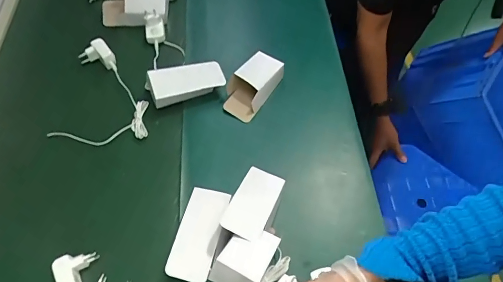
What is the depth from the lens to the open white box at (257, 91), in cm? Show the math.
Opposite edges: (272, 56), (229, 113)
True size across the view ≈ 14.5 cm
Size in pixels = √((272 − 229)² + (113 − 56)²) = 71 px
Focal length ≈ 380 px
Depth = focal length × true size ÷ size in pixels = 380 × 14.5 ÷ 71 = 77.6 cm
